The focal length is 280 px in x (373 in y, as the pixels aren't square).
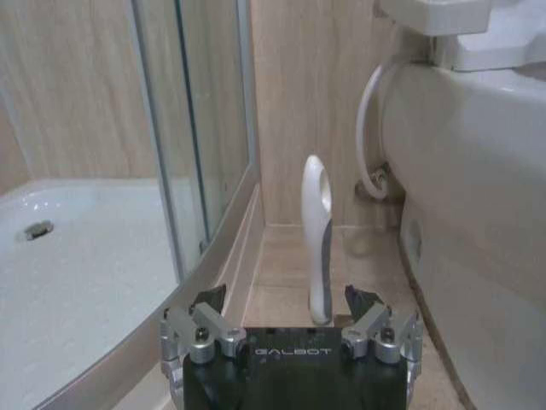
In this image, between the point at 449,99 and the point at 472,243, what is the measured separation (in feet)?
0.584

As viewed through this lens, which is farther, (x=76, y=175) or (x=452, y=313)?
(x=76, y=175)

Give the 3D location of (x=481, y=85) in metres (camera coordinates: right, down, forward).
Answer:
(0.271, -0.122, 0.356)

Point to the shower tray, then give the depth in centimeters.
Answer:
(77, 273), 71.1 centimeters

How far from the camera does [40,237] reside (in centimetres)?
83.2

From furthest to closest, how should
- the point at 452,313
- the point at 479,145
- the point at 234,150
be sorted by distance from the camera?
the point at 234,150 > the point at 452,313 > the point at 479,145

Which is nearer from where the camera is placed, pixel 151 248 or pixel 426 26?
pixel 426 26

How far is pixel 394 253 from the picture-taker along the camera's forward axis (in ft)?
2.777

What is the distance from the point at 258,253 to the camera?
0.836m

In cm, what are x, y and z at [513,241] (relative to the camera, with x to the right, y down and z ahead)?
(31.4, 3.0, 35.8)

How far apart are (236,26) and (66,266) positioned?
657 mm

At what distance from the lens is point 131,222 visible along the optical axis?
84.9cm

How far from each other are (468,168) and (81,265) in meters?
0.878

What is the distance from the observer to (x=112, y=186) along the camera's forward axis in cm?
97.9

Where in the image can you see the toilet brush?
[317,248]

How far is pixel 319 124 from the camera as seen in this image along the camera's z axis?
83.2 centimetres

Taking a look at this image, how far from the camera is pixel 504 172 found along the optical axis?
1.122ft

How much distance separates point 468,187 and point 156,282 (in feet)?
2.143

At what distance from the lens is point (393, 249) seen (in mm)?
858
